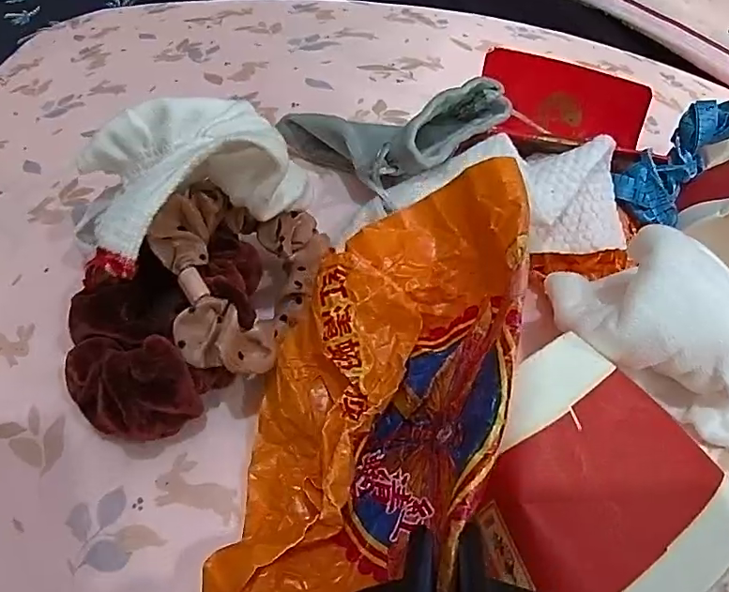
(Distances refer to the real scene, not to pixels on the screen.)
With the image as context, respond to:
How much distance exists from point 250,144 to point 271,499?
100 mm

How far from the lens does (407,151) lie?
21.5 centimetres

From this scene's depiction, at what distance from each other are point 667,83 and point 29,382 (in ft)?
1.485

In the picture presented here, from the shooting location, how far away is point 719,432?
0.594ft

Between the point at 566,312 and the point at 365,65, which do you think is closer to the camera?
the point at 566,312

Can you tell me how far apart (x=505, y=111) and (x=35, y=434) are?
8.82 inches

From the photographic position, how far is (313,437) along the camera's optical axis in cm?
15.6

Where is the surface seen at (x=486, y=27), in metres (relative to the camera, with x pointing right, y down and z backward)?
(0.083, -0.204, -0.393)

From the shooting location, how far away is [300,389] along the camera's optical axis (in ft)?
0.531

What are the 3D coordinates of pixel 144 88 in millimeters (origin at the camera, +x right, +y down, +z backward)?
(-135, -129, -319)

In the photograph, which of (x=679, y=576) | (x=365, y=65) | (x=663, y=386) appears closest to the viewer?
(x=679, y=576)

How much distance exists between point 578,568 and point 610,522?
0.050 feet

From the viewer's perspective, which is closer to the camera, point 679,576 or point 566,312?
point 679,576

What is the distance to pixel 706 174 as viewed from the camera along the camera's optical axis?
233 millimetres

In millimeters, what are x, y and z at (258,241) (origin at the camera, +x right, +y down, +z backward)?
(-37, -20, -200)

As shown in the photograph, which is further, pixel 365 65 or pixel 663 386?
pixel 365 65

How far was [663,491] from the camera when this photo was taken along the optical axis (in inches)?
5.39

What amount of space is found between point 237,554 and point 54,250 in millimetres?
166

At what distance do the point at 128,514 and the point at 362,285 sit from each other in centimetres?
10.0

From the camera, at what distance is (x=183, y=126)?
0.574ft

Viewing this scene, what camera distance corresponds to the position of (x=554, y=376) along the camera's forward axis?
14.9cm

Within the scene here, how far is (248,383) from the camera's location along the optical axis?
190mm

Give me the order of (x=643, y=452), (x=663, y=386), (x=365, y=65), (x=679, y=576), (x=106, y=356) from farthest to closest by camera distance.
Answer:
(x=365, y=65), (x=663, y=386), (x=106, y=356), (x=643, y=452), (x=679, y=576)
